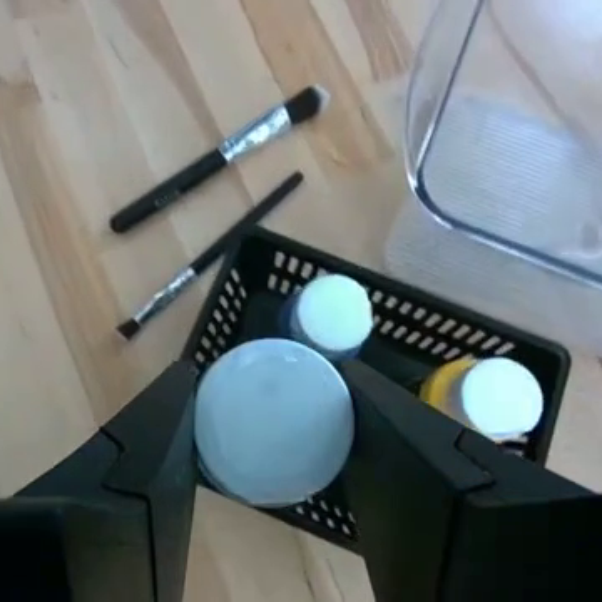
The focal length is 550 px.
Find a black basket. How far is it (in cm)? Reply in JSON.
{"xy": [430, 333], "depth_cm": 26.2}
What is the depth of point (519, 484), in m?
0.060
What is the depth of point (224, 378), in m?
0.091
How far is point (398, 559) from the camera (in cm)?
7.4
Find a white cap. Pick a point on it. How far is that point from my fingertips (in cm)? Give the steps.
Where the fingertips would meet: at (279, 391), depth: about 10.9 cm
White cap: at (273, 408), depth: about 9.0 cm
Ahead = object depth - fingertip depth = 9.0 - 10.9 = -1.9 cm
Right of the fingertips: about -0.3 cm
Down from the fingertips: about 0.0 cm
Total distance = sqrt(ahead^2 + right^2 + down^2) = sqrt((-1.9)^2 + (-0.3)^2 + 0.0^2) = 1.9 cm
